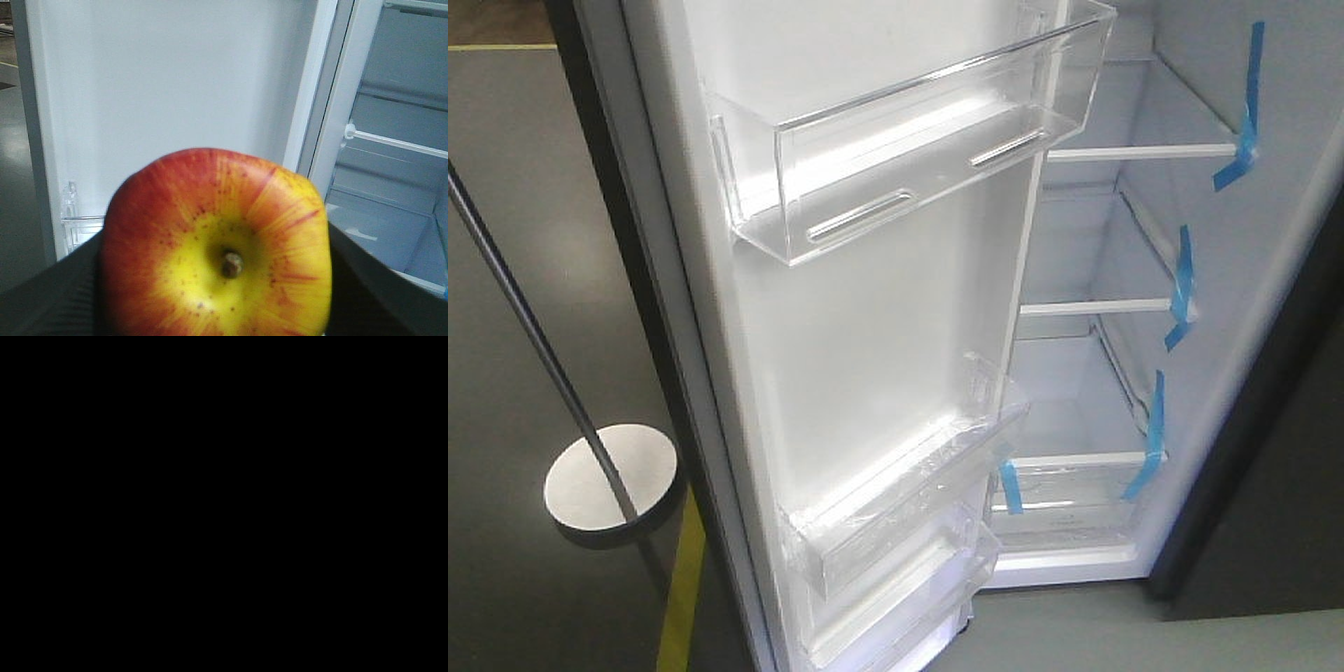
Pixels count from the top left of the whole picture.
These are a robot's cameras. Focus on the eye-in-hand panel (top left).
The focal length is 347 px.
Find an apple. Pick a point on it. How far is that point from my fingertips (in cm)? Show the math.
Where the fingertips would meet: at (224, 242), depth ≈ 12.0 cm
Apple: at (217, 245), depth ≈ 8.9 cm
Ahead = object depth − fingertip depth = 8.9 − 12.0 = -3.1 cm
Right of the fingertips ≈ -0.2 cm
Down from the fingertips ≈ -0.7 cm
Straight-line distance = √(ahead² + right² + down²) = √((-3.1)² + (-0.2)² + (-0.7)²) = 3.2 cm
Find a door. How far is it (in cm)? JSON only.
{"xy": [169, 84], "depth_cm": 41.9}
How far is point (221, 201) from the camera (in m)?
0.09
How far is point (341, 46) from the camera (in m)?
0.45
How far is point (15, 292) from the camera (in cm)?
7.1
